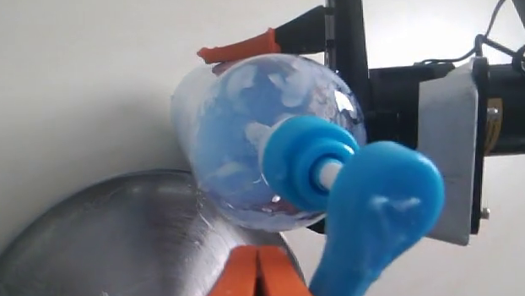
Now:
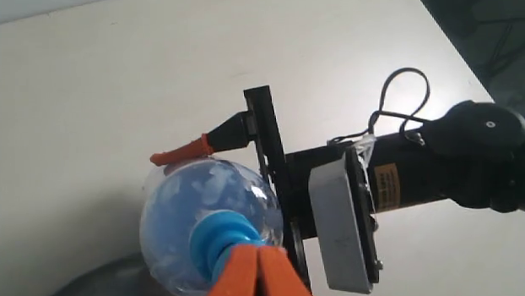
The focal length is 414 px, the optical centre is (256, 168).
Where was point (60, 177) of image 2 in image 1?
[74, 69]
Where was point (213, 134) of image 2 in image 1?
[283, 30]
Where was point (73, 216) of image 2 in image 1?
[86, 116]
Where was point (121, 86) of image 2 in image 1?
out of view
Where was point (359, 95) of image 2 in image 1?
[411, 35]
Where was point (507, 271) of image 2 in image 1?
out of view
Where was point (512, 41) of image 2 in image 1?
out of view
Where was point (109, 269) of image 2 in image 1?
[124, 182]
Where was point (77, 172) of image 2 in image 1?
[94, 66]
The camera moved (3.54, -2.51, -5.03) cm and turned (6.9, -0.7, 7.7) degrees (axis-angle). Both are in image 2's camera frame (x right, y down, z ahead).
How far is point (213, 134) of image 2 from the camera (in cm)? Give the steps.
Match in image 1: (283, 30)
Lens distortion: small
Without the rotation = (283, 30) rotated by (-6.9, 0.7, -7.7) degrees = (272, 81)
Shift in x = 272 - 213 = 59 px
Pixels from centre = 272 - 256 = 16 px
Depth = (focal length * move right - pixels from centre * move ahead) / shift = (414 * 3.54 - 16 * (-5.03)) / 59 = (1465.56 - (-80.48)) / 59 = 1546.04 / 59 = 26.2 cm
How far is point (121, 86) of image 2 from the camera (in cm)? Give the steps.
Match in image 1: out of view, so can't triangulate
Depth: about 43.6 cm
